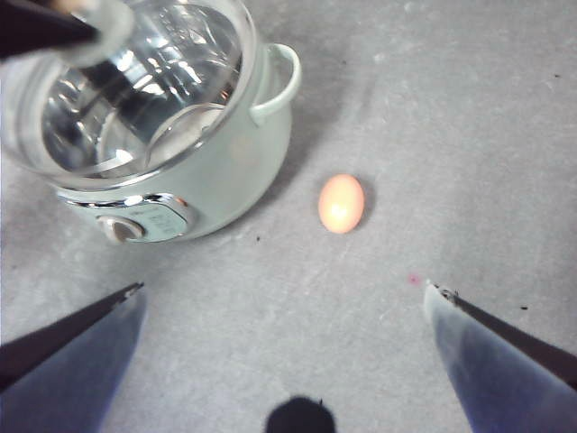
Would a hand coming straight in from the left edge of the frame pass the knob at [119, 229]'s horizontal position before reaching the egg at [341, 198]'s?
1. no 2. yes
2. yes
From the viewpoint of someone standing in front of the camera but facing away from the lens, on which side, right or left, does the egg at [341, 198] sit relative to the lid at [96, 115]?
1. left 2. right
2. right
Which side of the image is free of the knob at [119, 229], left or right?
1. left 2. right
2. right
